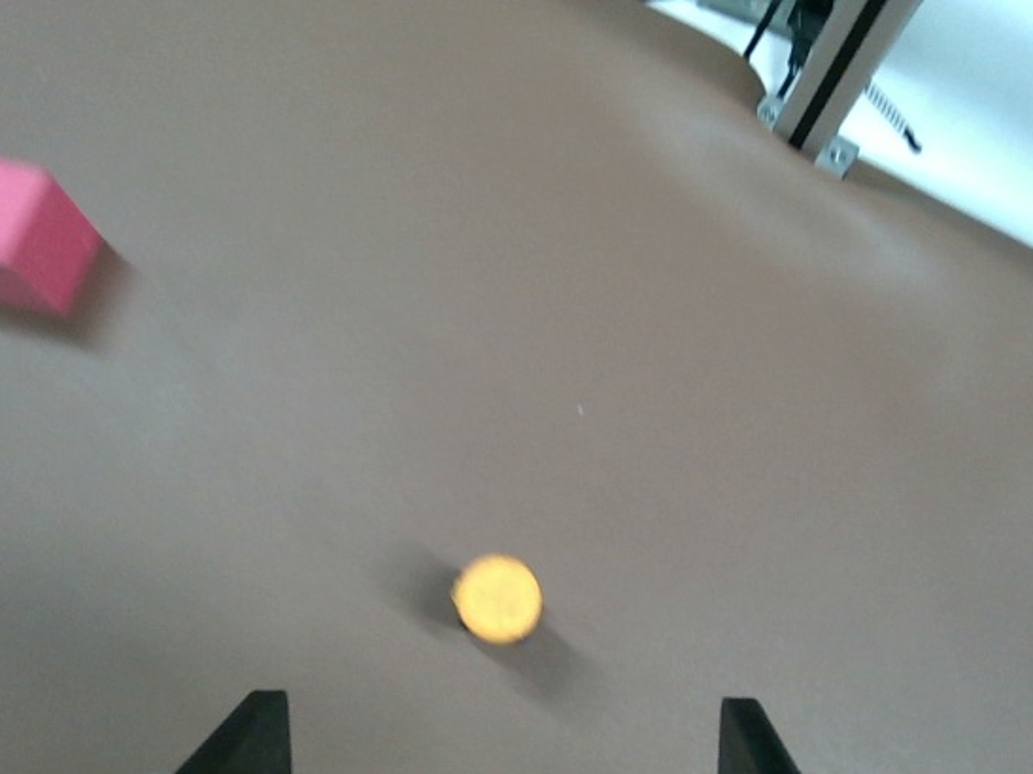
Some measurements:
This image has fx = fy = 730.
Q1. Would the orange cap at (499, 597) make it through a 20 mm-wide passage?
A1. No

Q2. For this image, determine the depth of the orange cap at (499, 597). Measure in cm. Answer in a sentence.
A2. The distance from the camera to the orange cap at (499, 597) is 33.1 cm.

